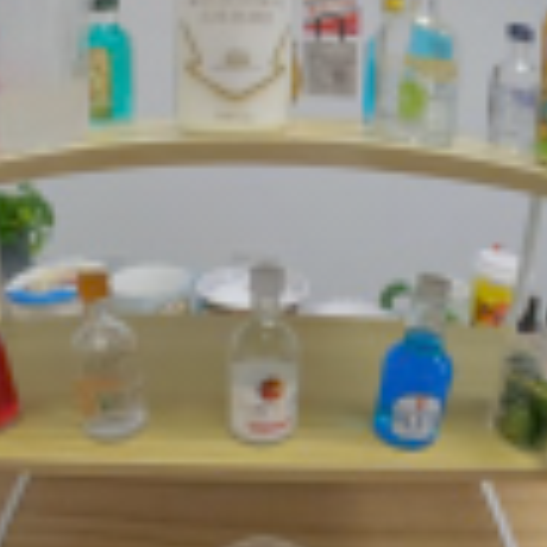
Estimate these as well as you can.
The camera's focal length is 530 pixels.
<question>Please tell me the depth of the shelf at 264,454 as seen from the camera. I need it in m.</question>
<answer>0.274 m</answer>
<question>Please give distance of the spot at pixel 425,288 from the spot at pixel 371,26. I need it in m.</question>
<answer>1.888 m</answer>
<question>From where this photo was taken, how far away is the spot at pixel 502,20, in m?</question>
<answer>1.797 m</answer>
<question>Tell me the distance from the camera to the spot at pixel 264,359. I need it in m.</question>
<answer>0.263 m</answer>
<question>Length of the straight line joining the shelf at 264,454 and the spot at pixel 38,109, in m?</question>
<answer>0.216 m</answer>
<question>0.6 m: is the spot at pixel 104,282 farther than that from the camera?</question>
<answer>no</answer>
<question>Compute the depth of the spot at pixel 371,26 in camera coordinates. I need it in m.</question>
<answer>1.835 m</answer>
